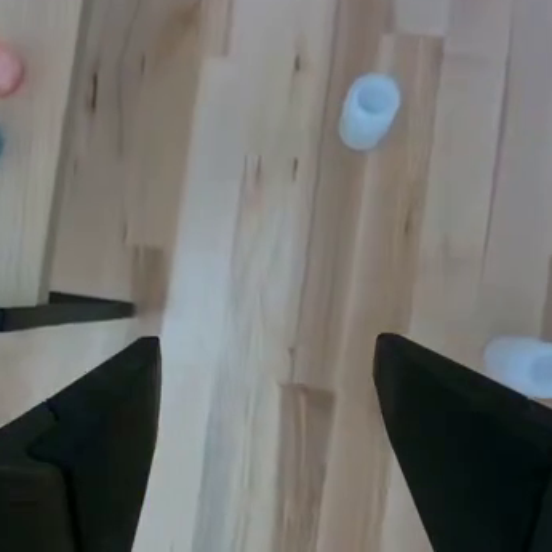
Which of right or left would make the claim 'the small white-capped bottle at (528,365) isn't on the gripper's ___' a lie, judging by the camera view?
A. right
B. left
Answer:
A
Would pulling the small white-capped bottle at (528,365) to the left bring it closer to the centre of the photo?
A. yes
B. no
Answer:
A
